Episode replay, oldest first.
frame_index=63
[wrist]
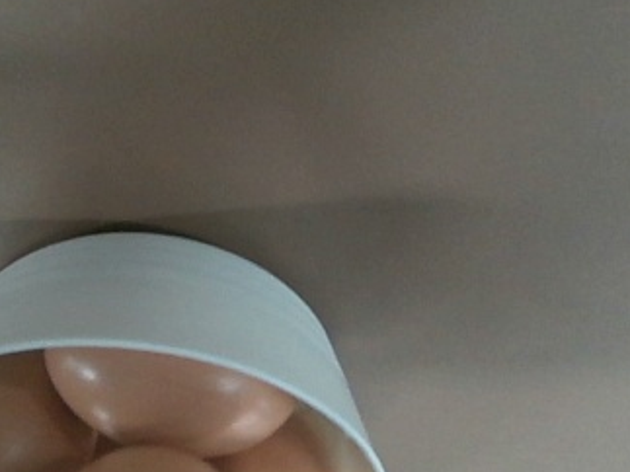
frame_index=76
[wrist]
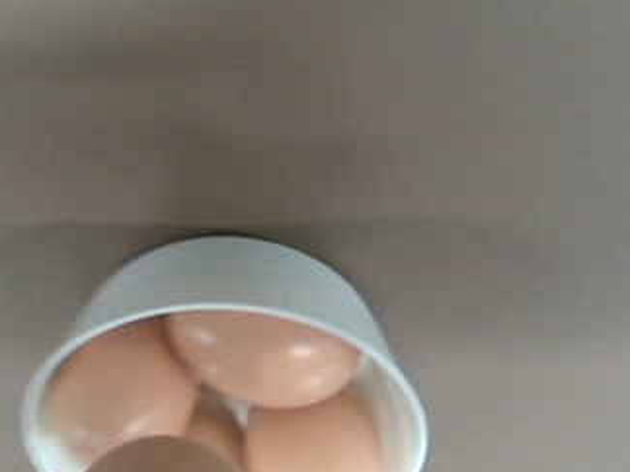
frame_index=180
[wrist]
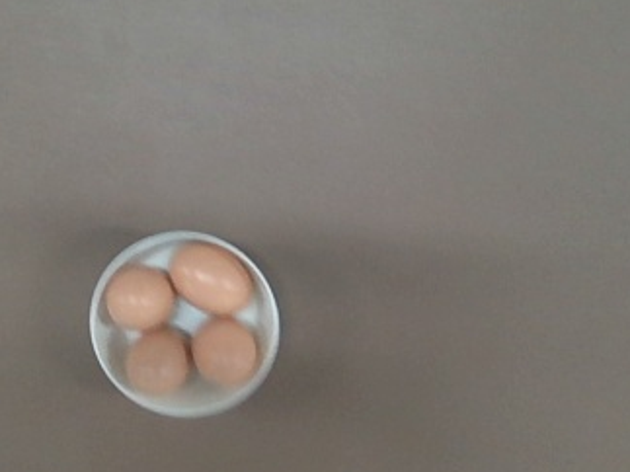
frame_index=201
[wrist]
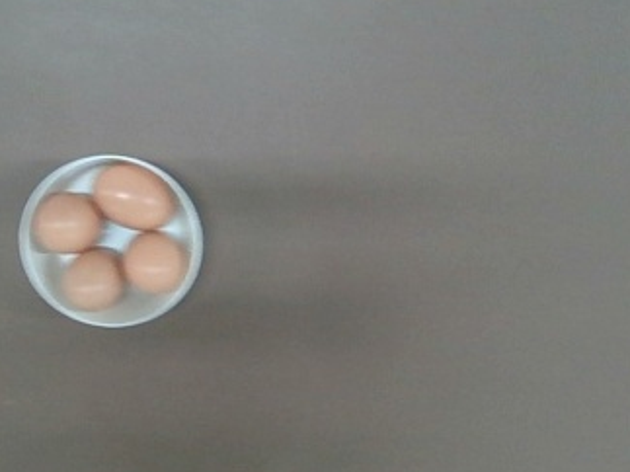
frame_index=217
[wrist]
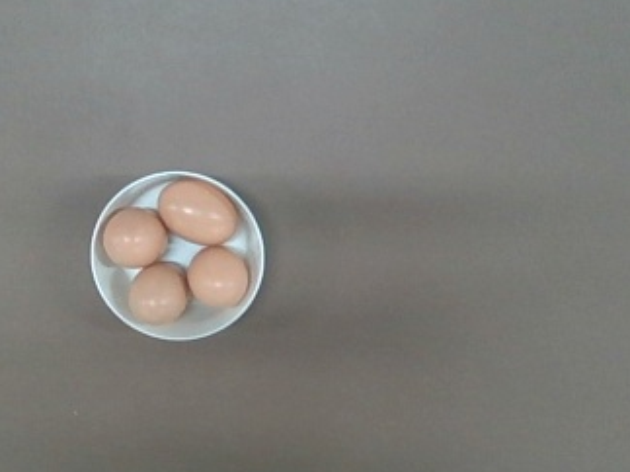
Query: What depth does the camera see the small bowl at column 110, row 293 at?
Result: About 0.514m
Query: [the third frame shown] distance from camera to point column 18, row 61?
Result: About 0.477m
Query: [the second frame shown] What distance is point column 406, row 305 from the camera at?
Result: About 0.252m
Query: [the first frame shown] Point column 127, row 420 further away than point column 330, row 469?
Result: No
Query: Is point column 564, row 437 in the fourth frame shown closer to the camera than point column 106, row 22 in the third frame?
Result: No
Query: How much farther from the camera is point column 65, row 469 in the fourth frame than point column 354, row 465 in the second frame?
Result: 0.346m
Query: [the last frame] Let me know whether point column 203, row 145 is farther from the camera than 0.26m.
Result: Yes
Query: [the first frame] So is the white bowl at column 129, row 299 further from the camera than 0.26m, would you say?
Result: No
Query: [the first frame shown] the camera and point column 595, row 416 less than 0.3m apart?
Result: Yes
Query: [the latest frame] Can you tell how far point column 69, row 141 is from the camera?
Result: About 0.530m
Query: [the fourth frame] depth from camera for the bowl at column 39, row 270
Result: About 0.498m
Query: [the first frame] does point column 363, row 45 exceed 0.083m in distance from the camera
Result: Yes
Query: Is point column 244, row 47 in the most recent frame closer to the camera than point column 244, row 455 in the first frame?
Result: No
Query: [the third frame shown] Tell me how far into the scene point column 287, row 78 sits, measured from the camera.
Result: About 0.498m
